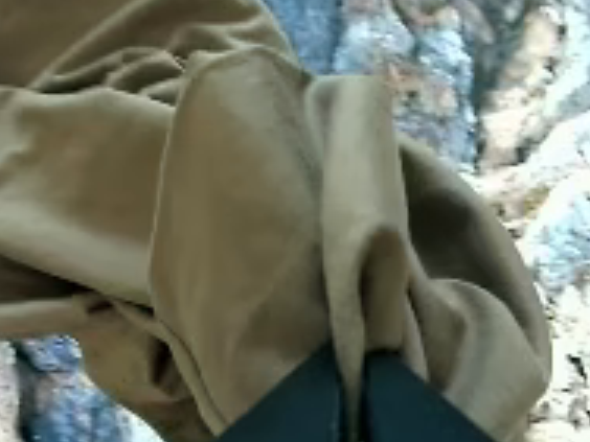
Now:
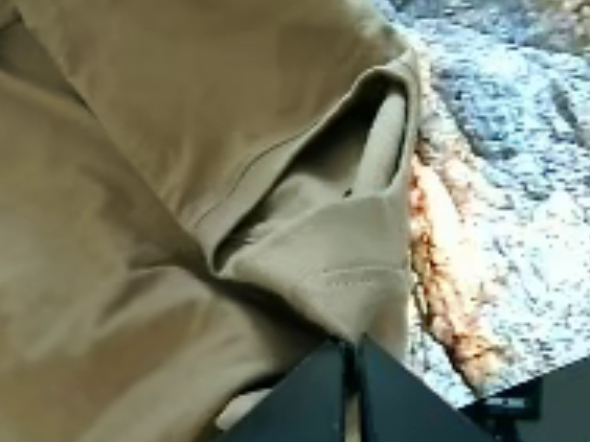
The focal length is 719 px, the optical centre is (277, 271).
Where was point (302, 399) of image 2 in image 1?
on the gripper
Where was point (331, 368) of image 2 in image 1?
on the gripper
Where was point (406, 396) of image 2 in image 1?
on the gripper
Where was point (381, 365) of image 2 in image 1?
on the gripper
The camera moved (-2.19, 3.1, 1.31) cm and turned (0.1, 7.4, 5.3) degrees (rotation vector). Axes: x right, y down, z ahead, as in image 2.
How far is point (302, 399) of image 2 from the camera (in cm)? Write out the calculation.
In image 1: it moves with the camera, so can't triangulate
Depth by eye ≈ 12.9 cm
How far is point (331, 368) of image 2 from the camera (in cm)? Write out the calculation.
In image 1: it moves with the camera, so can't triangulate
Depth by eye ≈ 14.5 cm
